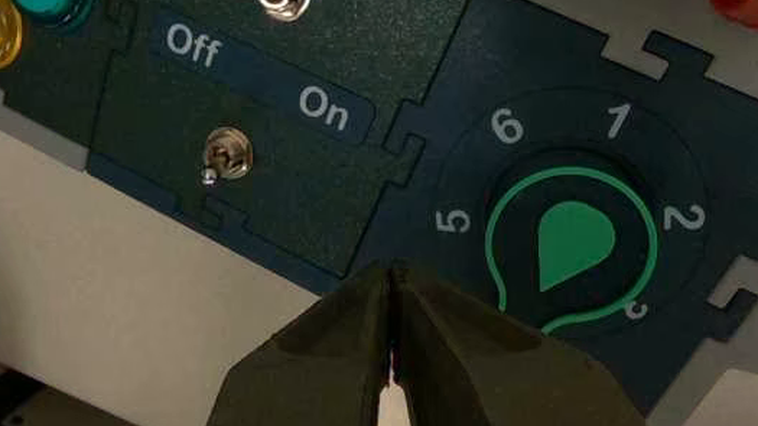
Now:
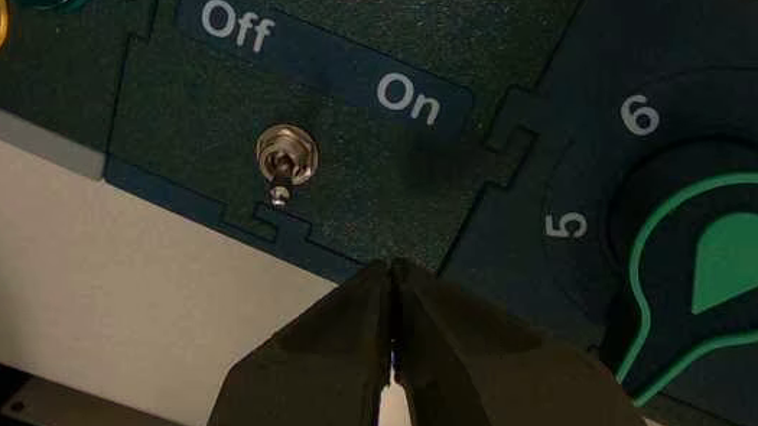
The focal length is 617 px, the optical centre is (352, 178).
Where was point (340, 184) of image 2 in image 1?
[270, 179]
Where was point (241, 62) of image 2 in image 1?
[195, 75]
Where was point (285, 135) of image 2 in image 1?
[227, 135]
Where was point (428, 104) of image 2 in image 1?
[339, 113]
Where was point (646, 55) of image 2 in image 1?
[507, 76]
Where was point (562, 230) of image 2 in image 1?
[450, 225]
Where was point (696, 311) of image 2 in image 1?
[543, 289]
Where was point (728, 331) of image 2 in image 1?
[572, 309]
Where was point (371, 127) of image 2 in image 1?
[295, 131]
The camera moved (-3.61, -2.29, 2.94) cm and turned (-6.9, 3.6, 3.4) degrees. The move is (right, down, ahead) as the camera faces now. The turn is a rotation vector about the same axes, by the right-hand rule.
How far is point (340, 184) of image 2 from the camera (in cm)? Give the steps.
In image 1: (270, 179)
Lens distortion: small
With the camera's turn undone = (270, 179) rotated by (6.9, -3.6, -3.4) degrees = (227, 110)
Disparity in x = 227 - 340 = -113 px
Pixels from centre = 227 - 352 = -125 px
Depth = (focal length * move right - pixels from centre * move ahead) / disparity = (617 * (-3.61) - (-125) * 2.94) / (-113) = (-2227.37 - (-367.5)) / (-113) = -1859.87 / (-113) = 16.5 cm
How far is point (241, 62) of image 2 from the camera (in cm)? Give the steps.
In image 1: (195, 75)
Lens distortion: small
With the camera's turn undone = (195, 75) rotated by (6.9, -3.6, -3.4) degrees = (140, 5)
Disparity in x = 140 - 241 = -101 px
Pixels from centre = 140 - 352 = -212 px
Depth = (focal length * move right - pixels from centre * move ahead) / disparity = (617 * (-3.61) - (-212) * 2.94) / (-101) = (-2227.37 - (-623.28)) / (-101) = -1604.09 / (-101) = 15.9 cm
